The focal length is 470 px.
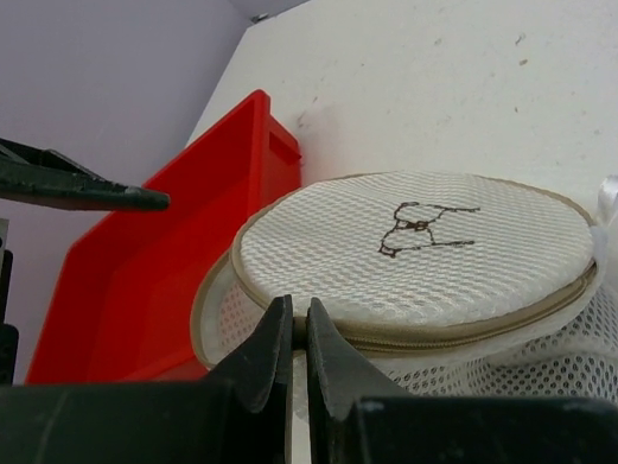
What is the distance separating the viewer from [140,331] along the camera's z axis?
0.596 meters

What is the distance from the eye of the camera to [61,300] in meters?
0.660

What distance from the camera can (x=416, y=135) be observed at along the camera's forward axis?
0.419m

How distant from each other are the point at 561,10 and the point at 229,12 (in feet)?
2.146

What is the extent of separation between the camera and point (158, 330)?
0.566 meters

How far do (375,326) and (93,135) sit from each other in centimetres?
71.0

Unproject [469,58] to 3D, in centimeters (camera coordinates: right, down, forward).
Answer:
(14.3, -15.4, 41.9)

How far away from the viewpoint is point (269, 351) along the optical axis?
3.81 inches

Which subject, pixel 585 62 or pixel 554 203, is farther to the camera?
pixel 585 62

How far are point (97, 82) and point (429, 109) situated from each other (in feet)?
1.825

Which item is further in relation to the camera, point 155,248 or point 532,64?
point 155,248

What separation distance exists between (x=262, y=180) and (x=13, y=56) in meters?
0.497

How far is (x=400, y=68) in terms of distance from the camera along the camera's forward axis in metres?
0.483

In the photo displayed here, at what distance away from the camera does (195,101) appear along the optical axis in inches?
33.20

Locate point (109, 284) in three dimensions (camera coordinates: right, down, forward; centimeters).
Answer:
(-31.5, 8.3, 72.9)

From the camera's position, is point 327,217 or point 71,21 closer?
point 327,217

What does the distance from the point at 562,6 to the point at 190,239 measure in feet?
1.556

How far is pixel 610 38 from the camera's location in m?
0.331

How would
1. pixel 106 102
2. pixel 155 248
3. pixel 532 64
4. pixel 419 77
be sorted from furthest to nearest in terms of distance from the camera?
pixel 106 102 > pixel 155 248 > pixel 419 77 > pixel 532 64

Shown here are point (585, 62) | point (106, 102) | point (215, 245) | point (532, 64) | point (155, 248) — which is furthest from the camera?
point (106, 102)

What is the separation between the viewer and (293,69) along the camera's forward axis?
64.8cm

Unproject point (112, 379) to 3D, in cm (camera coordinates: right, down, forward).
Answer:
(-25.5, 19.1, 59.3)

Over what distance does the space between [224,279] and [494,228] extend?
0.115 meters
